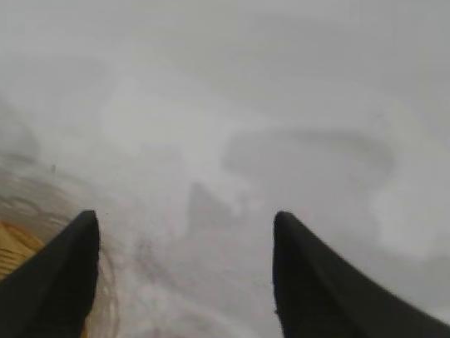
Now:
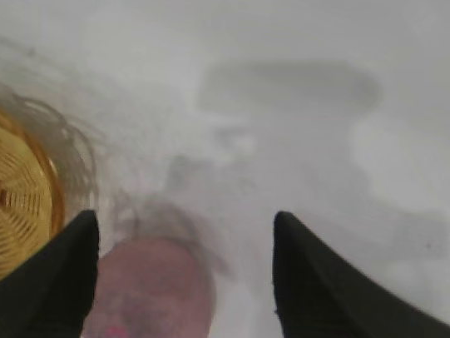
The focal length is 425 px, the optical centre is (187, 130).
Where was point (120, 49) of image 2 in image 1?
[133, 163]
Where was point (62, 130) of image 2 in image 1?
hidden
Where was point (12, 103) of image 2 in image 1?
[36, 219]
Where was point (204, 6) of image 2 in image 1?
[205, 121]
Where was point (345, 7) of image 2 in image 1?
[330, 115]
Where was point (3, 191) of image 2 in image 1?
hidden
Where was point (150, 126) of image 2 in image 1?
[163, 233]
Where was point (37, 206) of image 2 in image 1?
hidden
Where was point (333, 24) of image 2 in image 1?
[322, 131]
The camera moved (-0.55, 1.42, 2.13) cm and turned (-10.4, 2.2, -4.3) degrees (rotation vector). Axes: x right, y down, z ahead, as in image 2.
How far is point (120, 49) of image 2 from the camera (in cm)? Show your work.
Match in image 1: (133, 163)
Lens distortion: small
Without the rotation = (133, 163) rotated by (10.4, -2.2, 4.3) degrees = (117, 81)
Parallax in y = 81 - 49 = 32 px
Pixels from centre = 81 - 130 = -49 px
Depth = (focal length × move down - pixels from centre × move ahead) / parallax = (425 × 1.42 - (-49) × 2.13) / 32 = (603.5 - (-104.37)) / 32 = 707.87 / 32 = 22.1 cm
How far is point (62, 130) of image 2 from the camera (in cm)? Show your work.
Match in image 1: hidden, so can't triangulate
Depth by eye ≈ 23.1 cm
